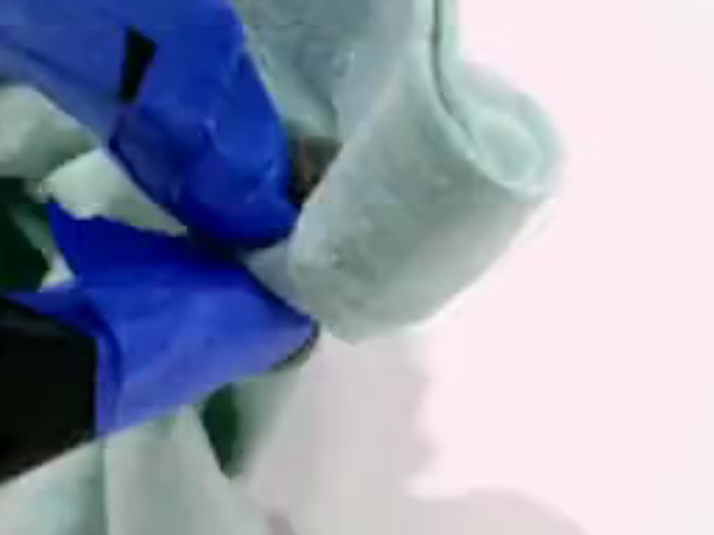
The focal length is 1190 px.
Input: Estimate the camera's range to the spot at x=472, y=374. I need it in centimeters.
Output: 21.2 cm
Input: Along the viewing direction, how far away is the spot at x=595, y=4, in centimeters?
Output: 24.1 cm
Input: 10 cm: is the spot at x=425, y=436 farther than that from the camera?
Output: yes
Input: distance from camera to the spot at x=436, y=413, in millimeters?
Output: 212 mm
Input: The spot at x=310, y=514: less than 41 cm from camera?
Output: yes
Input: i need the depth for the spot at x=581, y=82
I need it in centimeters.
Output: 23.3 cm
